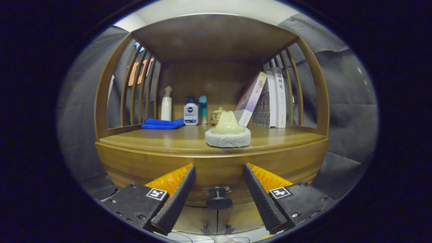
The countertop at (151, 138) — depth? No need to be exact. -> around 0.19m
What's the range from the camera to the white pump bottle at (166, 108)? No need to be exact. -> around 0.41m
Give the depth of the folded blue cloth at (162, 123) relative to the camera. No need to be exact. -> around 0.32m
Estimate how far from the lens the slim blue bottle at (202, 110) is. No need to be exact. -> around 0.44m
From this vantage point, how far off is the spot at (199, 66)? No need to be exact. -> around 0.44m
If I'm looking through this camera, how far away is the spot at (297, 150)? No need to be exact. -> around 0.14m
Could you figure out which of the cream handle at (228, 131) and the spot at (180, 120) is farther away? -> the spot at (180, 120)
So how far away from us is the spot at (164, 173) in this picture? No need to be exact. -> around 0.13m
